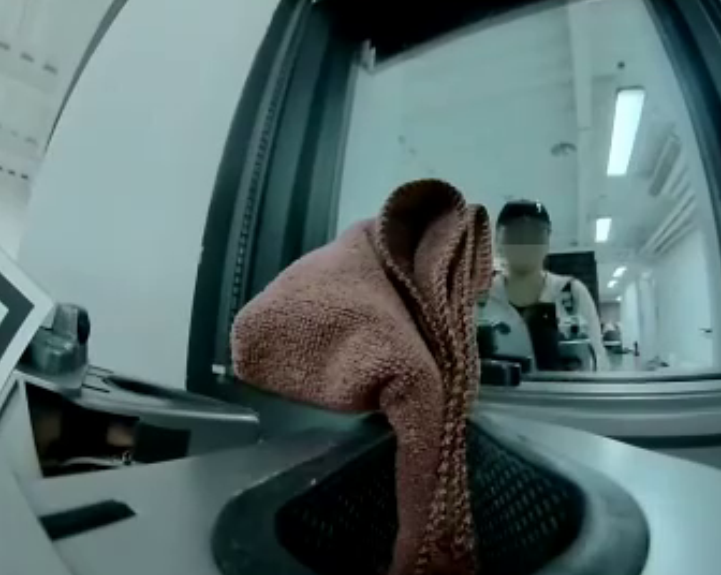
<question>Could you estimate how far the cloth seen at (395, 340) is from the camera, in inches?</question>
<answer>Looks like 3.6 inches.</answer>
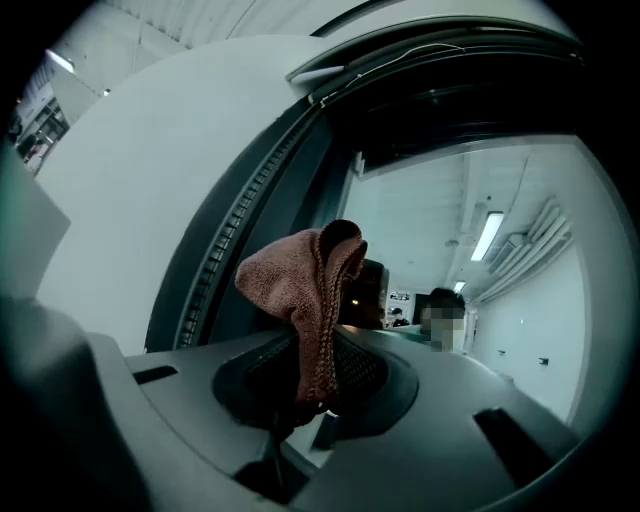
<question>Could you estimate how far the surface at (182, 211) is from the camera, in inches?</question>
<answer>Looks like 6.0 inches.</answer>
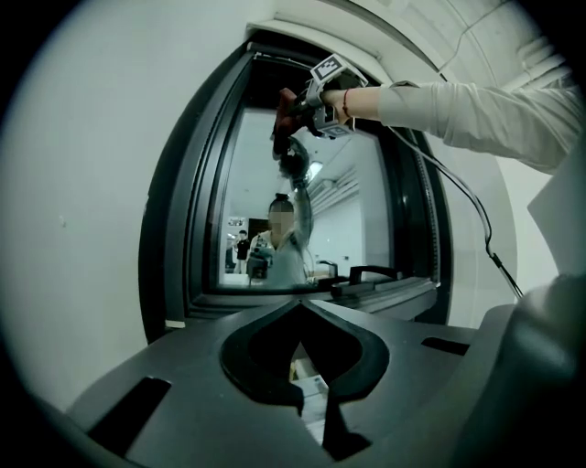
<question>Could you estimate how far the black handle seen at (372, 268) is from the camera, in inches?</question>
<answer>Looks like 9.8 inches.</answer>
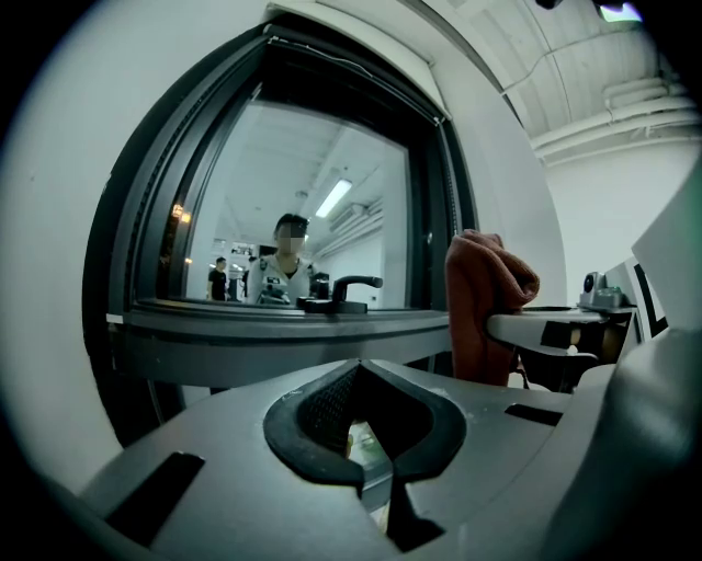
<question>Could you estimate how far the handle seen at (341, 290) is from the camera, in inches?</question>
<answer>Looks like 11.7 inches.</answer>
